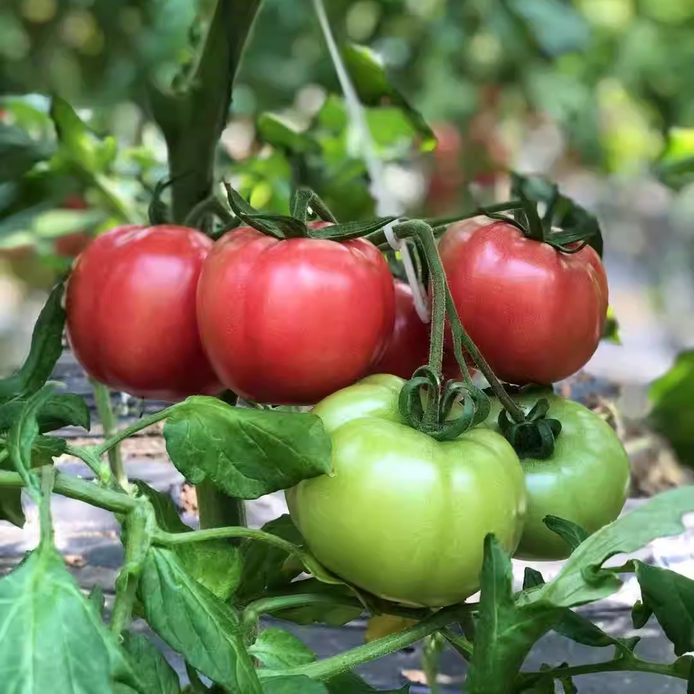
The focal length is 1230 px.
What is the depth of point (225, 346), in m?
0.466
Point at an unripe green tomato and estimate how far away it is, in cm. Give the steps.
Position in the image: (407, 499)
Opposite edges: (313, 411), (509, 553)
Apparent span = sqrt((509 - 313)^2 + (553 - 411)^2) = 242 px
Real span ≈ 8.2 cm
Distance = focal length * real span / apparent span = 1230 * 8.2 / 242 = 41.7 cm
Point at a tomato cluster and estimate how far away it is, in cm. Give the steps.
Position in the image: (346, 339)
Opposite edges: (75, 265), (624, 485)
Apparent span = sqrt((624 - 75)^2 + (485 - 265)^2) = 591 px
Real span ≈ 22.6 cm
Distance = focal length * real span / apparent span = 1230 * 22.6 / 591 = 47.0 cm
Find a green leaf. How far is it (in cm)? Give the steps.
Position in the image: (245, 447)
Opposite edges: (164, 435), (329, 457)
Apparent span = sqrt((329 - 164)^2 + (457 - 435)^2) = 166 px
Real span ≈ 5.5 cm
Distance = focal length * real span / apparent span = 1230 * 5.5 / 166 = 40.8 cm
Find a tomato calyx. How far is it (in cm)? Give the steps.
Position in the image: (301, 218)
Opposite edges: (230, 206), (393, 220)
Apparent span = sqrt((393 - 230)^2 + (220 - 206)^2) = 164 px
Real span ≈ 6.2 cm
Distance = focal length * real span / apparent span = 1230 * 6.2 / 164 = 46.5 cm
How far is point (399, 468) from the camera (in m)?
0.411
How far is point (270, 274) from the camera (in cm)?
45.3
